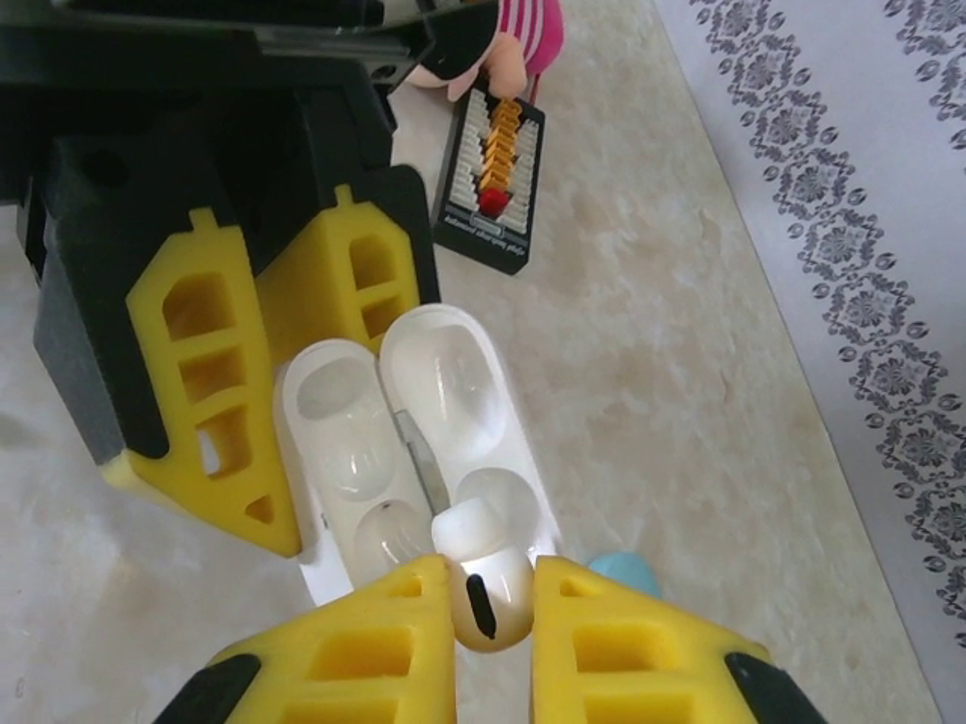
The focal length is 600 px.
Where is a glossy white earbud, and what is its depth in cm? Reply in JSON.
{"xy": [491, 573], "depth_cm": 8.5}
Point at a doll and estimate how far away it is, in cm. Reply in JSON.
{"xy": [524, 46], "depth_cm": 42.0}
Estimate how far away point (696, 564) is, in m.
0.404
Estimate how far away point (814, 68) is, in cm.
50.5
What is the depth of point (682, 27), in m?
0.607
